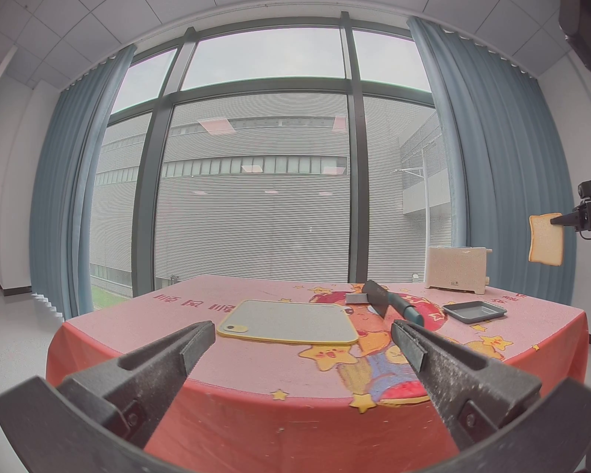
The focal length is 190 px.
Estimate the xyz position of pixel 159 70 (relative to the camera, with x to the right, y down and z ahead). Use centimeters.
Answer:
(-126.8, -151.1, 118.6)

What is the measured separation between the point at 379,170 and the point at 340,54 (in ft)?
3.480

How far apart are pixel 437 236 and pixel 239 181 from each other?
4.381ft

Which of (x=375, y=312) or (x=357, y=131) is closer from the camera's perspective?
(x=375, y=312)

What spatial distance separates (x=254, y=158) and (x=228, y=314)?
106.6 centimetres

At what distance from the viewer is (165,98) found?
113.9 centimetres

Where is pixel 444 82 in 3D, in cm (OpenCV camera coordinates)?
(101.3, -102.8, 86.9)

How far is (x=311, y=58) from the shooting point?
3.850 ft

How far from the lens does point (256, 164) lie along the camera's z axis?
47.24 inches

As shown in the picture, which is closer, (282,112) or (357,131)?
(357,131)

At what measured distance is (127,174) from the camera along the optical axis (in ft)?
4.061

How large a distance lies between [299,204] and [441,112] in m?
1.134

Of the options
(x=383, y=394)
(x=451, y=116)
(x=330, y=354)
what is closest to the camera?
(x=383, y=394)

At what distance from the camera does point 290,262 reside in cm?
118.4

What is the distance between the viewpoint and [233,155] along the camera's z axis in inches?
47.70

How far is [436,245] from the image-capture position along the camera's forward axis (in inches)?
42.05

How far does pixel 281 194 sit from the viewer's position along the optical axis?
118.9cm

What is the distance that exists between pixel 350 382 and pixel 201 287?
0.530m

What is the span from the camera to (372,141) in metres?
1.125

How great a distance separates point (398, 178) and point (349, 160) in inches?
13.20

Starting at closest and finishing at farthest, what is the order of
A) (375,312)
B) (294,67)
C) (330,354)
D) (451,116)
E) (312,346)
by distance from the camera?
1. (330,354)
2. (312,346)
3. (375,312)
4. (451,116)
5. (294,67)

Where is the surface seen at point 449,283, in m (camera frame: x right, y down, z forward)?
(0.551, 0.171, 0.573)

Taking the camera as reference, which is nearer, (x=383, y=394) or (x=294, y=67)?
(x=383, y=394)
